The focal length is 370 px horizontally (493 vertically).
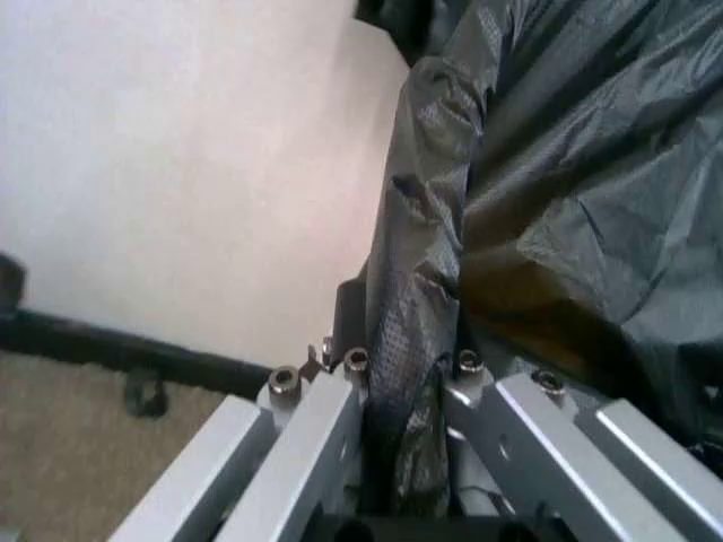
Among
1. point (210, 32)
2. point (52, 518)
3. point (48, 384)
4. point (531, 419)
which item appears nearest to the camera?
point (531, 419)

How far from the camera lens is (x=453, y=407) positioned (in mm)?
93

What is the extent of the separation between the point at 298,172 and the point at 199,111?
0.096 metres

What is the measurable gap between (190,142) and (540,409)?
1.108 ft

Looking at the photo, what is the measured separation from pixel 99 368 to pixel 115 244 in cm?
14.6

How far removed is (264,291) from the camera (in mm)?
432

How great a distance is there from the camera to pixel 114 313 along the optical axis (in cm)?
42.1

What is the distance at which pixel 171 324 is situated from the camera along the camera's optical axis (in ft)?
1.441

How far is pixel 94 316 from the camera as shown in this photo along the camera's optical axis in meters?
0.419

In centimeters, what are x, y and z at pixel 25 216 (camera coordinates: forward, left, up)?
(34.6, 31.9, 4.1)

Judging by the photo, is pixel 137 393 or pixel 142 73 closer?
pixel 142 73

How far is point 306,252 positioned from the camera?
41.1cm

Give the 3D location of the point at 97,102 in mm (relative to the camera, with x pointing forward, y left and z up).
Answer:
(303, 219, 108)

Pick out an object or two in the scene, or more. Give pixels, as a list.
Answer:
- bag (565, 169)

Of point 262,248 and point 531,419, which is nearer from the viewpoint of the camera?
point 531,419

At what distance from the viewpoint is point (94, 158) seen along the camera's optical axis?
0.327 m

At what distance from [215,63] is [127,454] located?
0.334m

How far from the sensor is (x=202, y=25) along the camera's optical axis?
11.20 inches
